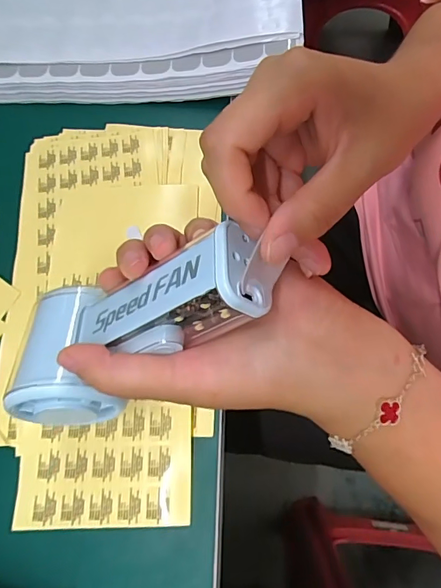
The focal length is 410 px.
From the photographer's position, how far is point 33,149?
0.34 metres

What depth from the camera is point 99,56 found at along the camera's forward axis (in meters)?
0.33

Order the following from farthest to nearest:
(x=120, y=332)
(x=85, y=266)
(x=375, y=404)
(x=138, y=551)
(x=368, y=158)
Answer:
(x=85, y=266)
(x=138, y=551)
(x=120, y=332)
(x=375, y=404)
(x=368, y=158)

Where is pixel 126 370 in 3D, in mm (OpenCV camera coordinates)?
(-38, 29, 191)

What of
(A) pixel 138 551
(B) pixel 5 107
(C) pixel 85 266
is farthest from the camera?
(B) pixel 5 107

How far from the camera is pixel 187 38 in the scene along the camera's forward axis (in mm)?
314

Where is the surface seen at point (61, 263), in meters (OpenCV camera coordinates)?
(-0.114, -0.027, 0.315)

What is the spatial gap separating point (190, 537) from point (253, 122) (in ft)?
0.80

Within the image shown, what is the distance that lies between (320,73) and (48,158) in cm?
26.5

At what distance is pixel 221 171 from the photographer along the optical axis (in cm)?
14.6

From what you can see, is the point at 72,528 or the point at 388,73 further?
the point at 72,528

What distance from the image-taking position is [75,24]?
1.116ft

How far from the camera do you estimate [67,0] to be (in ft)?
1.14

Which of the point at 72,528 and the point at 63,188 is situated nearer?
the point at 72,528

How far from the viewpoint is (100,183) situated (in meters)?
0.32

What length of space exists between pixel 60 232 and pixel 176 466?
17.9 cm

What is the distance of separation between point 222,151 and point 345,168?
0.05 metres

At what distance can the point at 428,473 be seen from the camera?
0.618 feet

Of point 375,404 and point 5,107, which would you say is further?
point 5,107

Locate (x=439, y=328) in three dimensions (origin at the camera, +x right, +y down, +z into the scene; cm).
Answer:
(17.3, 2.5, 32.6)

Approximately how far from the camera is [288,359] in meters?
0.18

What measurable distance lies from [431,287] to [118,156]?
27.2 cm

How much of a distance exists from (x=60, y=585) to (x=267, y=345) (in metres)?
0.20
